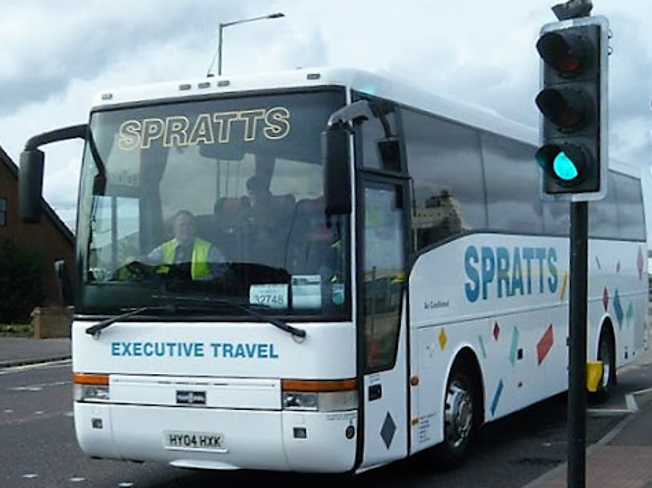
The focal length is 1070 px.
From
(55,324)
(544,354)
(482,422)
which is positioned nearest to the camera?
(482,422)

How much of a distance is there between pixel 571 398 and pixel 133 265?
359cm

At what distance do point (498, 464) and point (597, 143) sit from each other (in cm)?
475

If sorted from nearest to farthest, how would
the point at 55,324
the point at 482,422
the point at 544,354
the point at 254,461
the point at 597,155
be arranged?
the point at 597,155
the point at 254,461
the point at 482,422
the point at 544,354
the point at 55,324

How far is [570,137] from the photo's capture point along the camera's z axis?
6785 mm

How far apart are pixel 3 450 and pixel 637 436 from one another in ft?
22.1

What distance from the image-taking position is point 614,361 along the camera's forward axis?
15.7m

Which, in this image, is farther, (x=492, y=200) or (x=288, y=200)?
(x=492, y=200)

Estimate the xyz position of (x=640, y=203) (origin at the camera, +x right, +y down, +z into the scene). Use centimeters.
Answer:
(516, -66, 1753)

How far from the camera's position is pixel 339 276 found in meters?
7.92

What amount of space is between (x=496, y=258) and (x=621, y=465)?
2.38 m

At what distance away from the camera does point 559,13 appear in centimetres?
696

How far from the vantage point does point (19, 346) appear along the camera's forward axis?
3017 centimetres

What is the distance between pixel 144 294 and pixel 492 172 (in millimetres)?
4238

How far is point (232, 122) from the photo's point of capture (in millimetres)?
8380

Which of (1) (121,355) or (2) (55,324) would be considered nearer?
(1) (121,355)

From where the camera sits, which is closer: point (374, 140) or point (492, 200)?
point (374, 140)

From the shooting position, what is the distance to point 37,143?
8.77 meters

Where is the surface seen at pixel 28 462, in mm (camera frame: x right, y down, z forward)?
(-2866, 2106, 10359)

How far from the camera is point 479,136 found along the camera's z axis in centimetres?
1087

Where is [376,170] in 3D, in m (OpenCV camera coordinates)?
(0.40, -0.58, 8.44)

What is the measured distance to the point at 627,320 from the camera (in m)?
16.4

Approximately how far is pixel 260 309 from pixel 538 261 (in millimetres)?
5211
